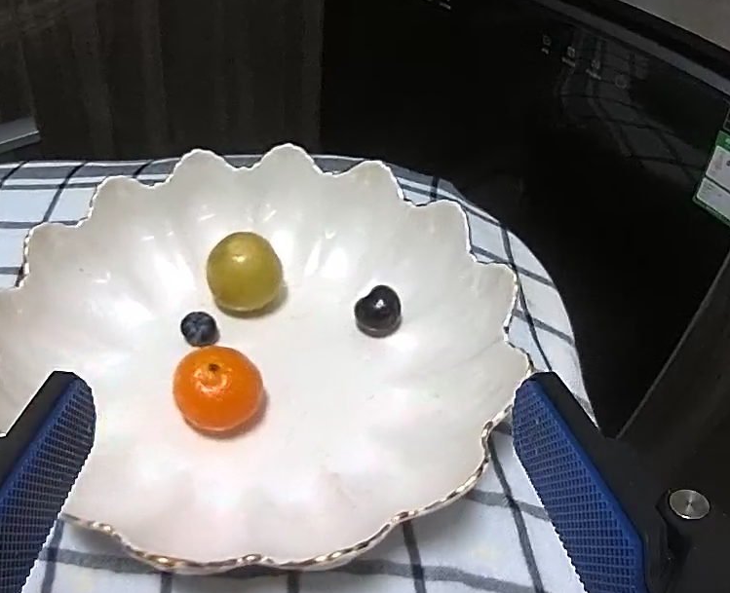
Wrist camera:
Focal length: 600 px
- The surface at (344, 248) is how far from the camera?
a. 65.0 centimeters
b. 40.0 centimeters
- b
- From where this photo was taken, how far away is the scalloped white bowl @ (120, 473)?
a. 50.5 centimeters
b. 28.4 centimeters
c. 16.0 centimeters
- b
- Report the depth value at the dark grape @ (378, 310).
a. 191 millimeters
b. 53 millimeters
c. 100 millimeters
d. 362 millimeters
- d
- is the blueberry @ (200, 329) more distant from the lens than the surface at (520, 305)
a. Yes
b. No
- b
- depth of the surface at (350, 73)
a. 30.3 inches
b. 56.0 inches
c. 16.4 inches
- a
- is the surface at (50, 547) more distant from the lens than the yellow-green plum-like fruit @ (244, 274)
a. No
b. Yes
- a
